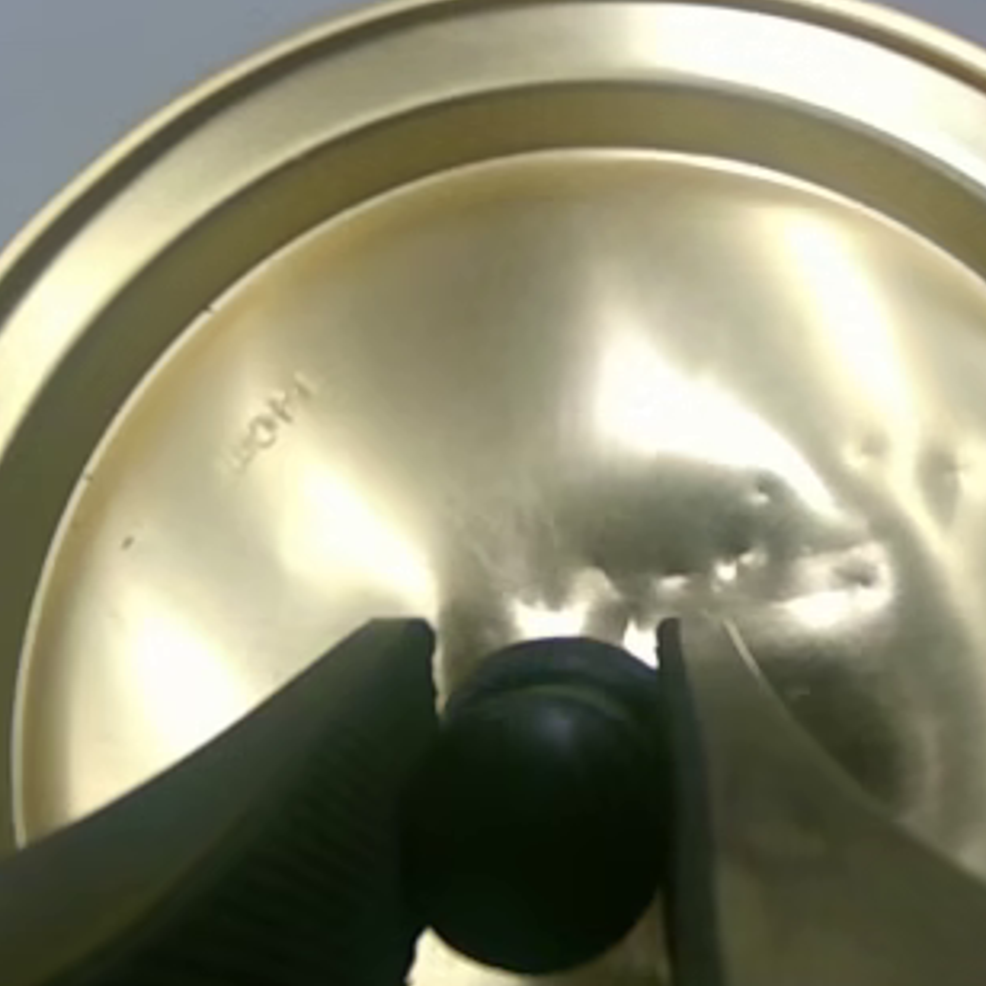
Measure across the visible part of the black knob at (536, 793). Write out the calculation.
Physical size: about 3.1 cm
Endpoints: (536, 641), (536, 971)
Size in the image = 971 - 641 = 330 px
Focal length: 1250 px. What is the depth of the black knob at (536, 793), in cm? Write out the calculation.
Distance from the camera = focal length * physical size / size in the image = 1250 * 3.1 / 330 = 11.7 cm
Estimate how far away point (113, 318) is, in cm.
14.3
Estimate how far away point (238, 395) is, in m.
0.148
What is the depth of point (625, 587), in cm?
14.2
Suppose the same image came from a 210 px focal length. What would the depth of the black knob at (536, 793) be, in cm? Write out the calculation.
Distance from the camera = focal length * physical size / size in the image = 210 * 3.1 / 330 = 2.0 cm
